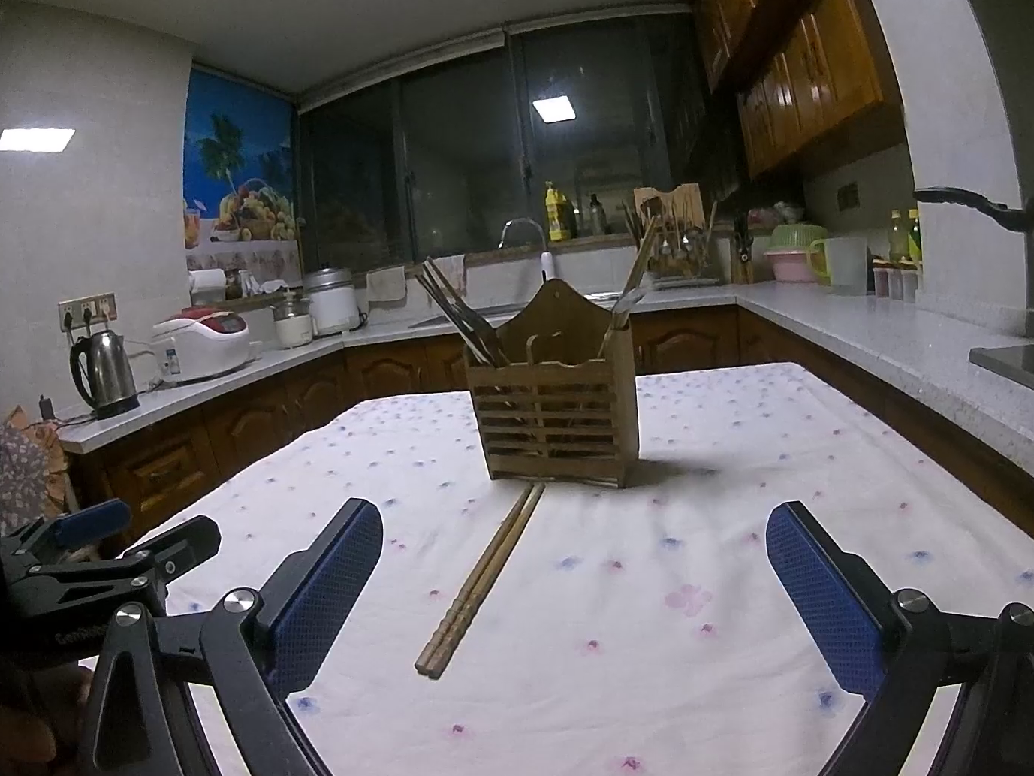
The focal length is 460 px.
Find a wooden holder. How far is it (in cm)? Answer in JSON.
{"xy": [555, 414], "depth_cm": 40.2}
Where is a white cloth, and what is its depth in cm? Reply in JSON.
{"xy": [638, 671], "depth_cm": 19.3}
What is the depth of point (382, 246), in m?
2.23
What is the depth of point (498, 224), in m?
2.12
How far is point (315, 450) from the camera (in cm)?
56.3
